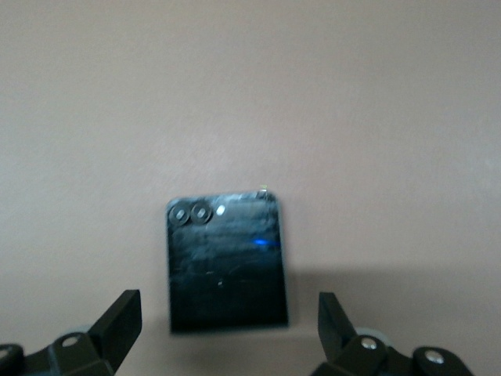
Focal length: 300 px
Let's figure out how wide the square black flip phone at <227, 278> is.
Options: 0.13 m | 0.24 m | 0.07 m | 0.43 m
0.07 m
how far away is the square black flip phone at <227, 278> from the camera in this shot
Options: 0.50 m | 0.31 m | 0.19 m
0.19 m
